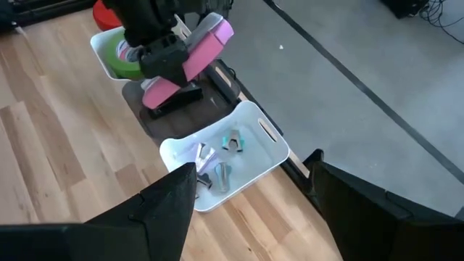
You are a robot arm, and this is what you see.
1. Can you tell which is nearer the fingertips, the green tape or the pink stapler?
The pink stapler
